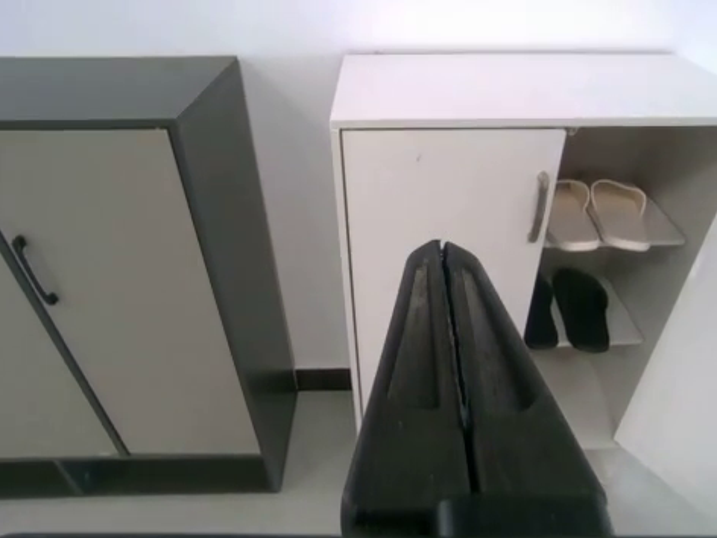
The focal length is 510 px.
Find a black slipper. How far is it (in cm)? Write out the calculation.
Location: (581, 294)
Opposite edges: (560, 311), (604, 309)
Span in pixels = √((604 − 560)² + (311 − 309)²) = 44 px
Physical span ≈ 7.5 cm
Distance = focal length × physical span / span in pixels = 510 × 7.5 / 44 = 86.9 cm
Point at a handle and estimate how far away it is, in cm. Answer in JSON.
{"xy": [50, 298], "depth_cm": 68.7}
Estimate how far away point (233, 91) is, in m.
0.73
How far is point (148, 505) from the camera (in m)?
1.00
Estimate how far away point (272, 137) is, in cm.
84.3
